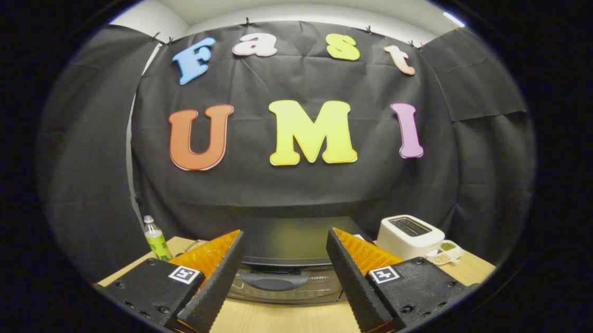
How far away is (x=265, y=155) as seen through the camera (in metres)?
0.61

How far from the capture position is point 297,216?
1.906ft

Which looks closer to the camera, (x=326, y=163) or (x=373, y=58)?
(x=326, y=163)

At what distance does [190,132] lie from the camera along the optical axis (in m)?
0.60

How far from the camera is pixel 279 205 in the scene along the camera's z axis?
0.58m

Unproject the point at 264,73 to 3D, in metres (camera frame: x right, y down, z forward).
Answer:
(-0.136, -0.490, 0.666)

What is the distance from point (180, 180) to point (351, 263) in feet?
2.29

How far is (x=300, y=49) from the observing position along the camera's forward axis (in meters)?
0.69

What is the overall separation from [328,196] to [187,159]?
0.57 metres

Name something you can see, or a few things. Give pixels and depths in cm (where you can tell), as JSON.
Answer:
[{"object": "wooden table", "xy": [272, 326]}, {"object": "oven", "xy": [288, 266], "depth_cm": 22.1}]

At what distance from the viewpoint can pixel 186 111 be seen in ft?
2.00

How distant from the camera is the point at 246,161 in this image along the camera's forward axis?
0.60 metres

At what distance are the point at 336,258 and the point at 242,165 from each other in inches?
21.53

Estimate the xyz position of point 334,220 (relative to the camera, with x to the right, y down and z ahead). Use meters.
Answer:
(0.096, 0.155, 0.405)

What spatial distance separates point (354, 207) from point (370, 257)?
554 mm

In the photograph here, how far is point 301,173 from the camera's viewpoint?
0.61 m

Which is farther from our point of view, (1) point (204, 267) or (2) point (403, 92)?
(2) point (403, 92)

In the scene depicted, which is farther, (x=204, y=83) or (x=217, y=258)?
(x=204, y=83)
